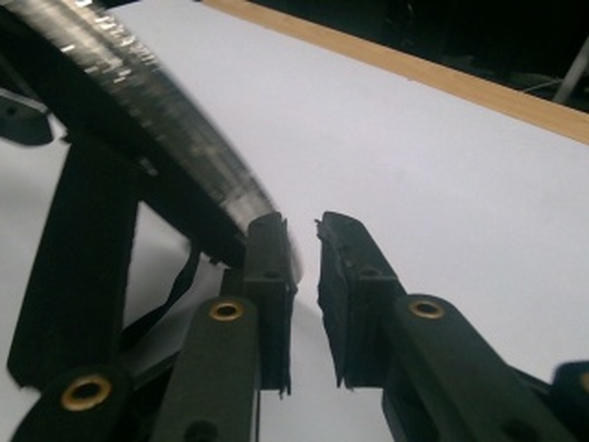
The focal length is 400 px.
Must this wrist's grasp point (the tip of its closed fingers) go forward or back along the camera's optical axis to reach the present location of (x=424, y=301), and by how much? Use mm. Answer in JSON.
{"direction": "back", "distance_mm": 41}

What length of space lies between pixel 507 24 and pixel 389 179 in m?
1.538

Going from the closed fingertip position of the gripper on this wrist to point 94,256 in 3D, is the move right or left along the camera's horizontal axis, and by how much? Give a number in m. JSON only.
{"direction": "left", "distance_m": 0.059}

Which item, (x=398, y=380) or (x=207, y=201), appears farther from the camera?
(x=207, y=201)

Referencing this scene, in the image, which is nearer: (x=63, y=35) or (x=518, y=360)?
(x=63, y=35)

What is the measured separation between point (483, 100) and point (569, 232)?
20.0 centimetres

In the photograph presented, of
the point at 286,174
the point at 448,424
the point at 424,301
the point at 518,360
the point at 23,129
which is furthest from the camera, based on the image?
the point at 286,174

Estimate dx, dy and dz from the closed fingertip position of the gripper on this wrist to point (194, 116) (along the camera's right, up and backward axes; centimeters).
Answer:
(-3.4, 4.1, -1.6)

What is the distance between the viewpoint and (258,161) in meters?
0.305

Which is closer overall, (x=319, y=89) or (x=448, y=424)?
(x=448, y=424)

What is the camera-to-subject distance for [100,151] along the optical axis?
133 millimetres

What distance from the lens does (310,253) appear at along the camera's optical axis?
243 millimetres

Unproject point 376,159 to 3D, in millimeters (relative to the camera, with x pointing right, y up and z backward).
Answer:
(63, 48, -313)

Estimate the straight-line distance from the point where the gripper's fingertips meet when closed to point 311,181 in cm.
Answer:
18.2

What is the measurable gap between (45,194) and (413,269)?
249 mm

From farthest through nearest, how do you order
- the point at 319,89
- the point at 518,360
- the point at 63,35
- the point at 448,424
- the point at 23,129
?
the point at 319,89, the point at 518,360, the point at 23,129, the point at 63,35, the point at 448,424

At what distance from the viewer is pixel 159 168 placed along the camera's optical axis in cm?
13.1

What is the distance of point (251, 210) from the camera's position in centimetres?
13.5

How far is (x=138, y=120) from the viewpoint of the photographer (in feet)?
0.394

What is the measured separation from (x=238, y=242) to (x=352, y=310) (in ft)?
0.205

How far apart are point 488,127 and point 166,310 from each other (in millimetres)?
300

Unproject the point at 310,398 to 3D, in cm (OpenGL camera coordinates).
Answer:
(0.7, -8.1, -18.3)

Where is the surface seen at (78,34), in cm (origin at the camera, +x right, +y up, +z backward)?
(-6.4, 5.6, -11.4)

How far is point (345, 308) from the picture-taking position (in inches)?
3.15

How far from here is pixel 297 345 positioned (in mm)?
201

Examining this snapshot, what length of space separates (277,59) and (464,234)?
27.8 centimetres

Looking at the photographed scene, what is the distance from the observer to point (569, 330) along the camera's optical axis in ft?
0.718
